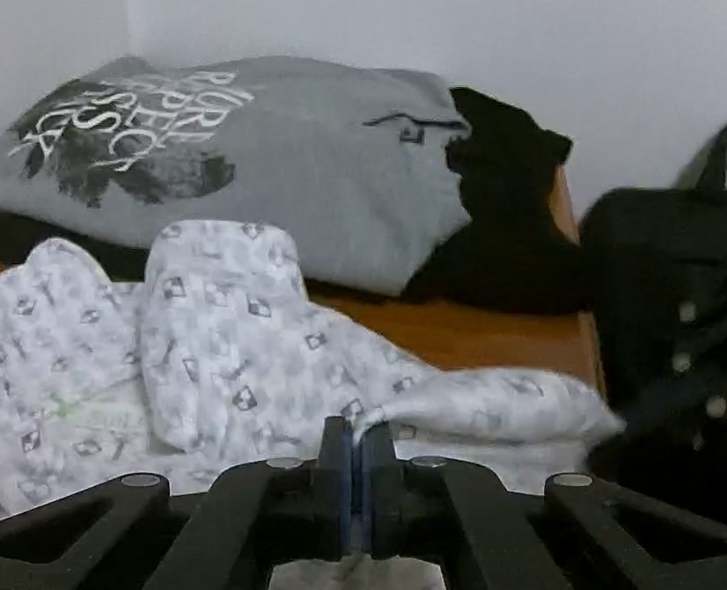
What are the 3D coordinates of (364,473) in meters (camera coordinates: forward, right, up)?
(0.124, 0.000, -0.035)

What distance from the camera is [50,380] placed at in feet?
0.88

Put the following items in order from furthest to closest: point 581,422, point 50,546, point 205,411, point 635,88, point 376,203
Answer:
point 635,88
point 376,203
point 205,411
point 581,422
point 50,546

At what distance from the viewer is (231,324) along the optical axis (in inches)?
10.19

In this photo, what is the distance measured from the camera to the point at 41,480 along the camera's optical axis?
218 mm

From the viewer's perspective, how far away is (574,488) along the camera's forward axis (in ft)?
0.31

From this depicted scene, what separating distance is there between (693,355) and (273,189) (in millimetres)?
234

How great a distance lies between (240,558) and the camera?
0.247 feet

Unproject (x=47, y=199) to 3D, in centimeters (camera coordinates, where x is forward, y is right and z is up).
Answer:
(35.9, -18.9, 5.6)

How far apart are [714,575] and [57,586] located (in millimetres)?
73

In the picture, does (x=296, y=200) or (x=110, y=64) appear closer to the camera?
(x=296, y=200)

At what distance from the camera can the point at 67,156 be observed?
399 mm

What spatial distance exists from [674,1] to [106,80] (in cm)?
50.1

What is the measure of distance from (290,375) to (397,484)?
141 millimetres

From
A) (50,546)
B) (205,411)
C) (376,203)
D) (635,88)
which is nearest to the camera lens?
(50,546)

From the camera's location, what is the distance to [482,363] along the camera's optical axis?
30.3 cm

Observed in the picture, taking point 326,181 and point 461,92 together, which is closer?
point 326,181

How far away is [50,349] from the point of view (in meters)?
0.28

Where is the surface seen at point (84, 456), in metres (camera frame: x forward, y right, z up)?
(0.229, -0.106, -0.062)

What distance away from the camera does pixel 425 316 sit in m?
0.33

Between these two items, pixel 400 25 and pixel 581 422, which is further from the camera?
pixel 400 25

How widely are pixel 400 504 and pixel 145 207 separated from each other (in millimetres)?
296

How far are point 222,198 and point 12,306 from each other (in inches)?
5.17
